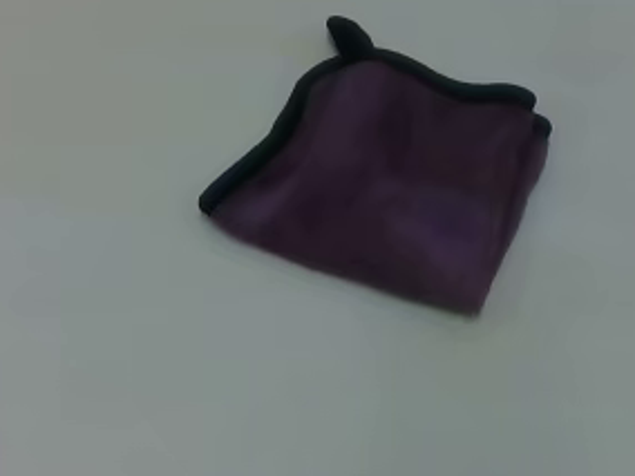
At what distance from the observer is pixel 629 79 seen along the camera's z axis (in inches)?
25.43

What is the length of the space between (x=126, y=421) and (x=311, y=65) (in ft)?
0.670

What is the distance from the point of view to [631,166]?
614 mm

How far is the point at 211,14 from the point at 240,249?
0.140 metres

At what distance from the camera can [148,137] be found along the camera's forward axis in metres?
0.616

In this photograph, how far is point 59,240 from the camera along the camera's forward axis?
581 mm

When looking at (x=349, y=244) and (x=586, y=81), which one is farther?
(x=586, y=81)

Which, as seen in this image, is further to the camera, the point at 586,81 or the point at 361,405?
the point at 586,81

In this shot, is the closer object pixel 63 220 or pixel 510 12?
pixel 63 220

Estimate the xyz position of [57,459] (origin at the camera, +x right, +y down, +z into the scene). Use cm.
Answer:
(-10.0, 8.5, 51.9)

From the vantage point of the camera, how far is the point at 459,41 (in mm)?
657

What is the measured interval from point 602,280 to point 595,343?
0.032m

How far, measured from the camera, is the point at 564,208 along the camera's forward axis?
59.9cm

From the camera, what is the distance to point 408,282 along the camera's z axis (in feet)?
1.853

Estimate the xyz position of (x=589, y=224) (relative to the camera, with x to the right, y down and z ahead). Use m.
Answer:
(0.119, -0.006, 0.595)

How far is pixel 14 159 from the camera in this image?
0.606 metres

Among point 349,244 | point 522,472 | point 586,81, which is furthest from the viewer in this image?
point 586,81

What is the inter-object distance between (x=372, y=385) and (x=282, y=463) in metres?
0.050

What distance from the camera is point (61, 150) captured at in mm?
609

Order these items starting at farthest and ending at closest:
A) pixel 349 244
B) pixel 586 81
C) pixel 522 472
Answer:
pixel 586 81 → pixel 349 244 → pixel 522 472

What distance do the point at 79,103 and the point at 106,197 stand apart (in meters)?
0.056

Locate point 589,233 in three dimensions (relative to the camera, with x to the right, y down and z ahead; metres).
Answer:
(0.118, -0.002, 0.591)

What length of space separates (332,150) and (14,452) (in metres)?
0.187
